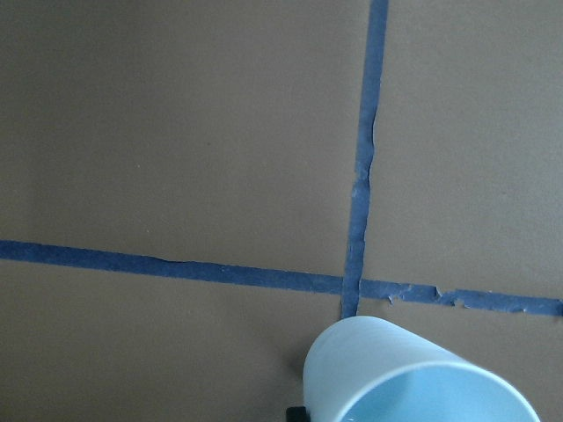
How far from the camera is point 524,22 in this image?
8.96 inches

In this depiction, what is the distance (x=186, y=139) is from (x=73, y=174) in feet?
0.194

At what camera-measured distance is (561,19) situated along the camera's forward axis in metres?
0.230

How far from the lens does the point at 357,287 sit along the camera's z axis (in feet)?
0.716

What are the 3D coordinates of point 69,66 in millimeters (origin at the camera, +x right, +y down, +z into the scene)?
(-107, -74, 205)

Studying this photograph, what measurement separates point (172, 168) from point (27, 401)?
13.7 centimetres

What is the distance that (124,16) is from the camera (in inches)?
8.18

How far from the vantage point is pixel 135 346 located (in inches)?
8.17

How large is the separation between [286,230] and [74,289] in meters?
0.111

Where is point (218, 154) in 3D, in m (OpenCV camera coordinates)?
(-0.033, -0.031, 0.212)

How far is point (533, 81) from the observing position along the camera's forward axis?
22.8 centimetres

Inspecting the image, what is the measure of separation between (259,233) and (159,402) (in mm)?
100

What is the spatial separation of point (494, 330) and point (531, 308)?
0.97 inches

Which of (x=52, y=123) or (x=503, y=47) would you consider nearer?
(x=52, y=123)

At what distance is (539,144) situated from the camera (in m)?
0.228

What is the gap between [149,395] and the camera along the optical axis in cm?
20.8

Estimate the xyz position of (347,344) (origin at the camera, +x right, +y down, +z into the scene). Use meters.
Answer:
(0.032, 0.064, 0.201)

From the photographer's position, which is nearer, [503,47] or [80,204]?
[80,204]

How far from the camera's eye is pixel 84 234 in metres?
0.205

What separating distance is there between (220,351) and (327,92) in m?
0.147
